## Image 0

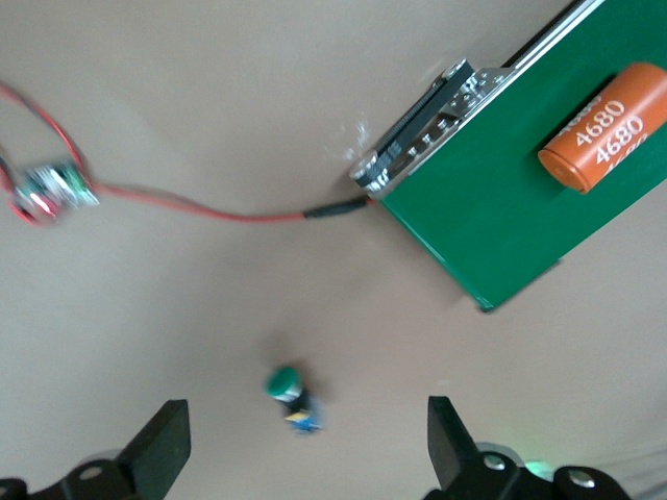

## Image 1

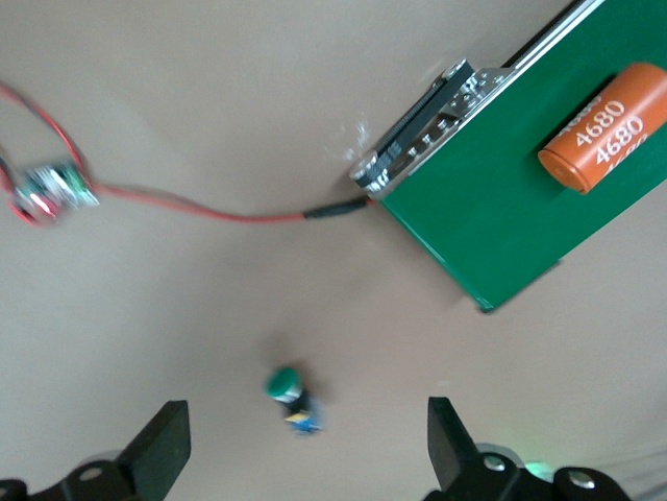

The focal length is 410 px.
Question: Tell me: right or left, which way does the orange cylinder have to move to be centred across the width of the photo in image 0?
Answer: left

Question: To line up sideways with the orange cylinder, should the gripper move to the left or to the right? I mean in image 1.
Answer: right

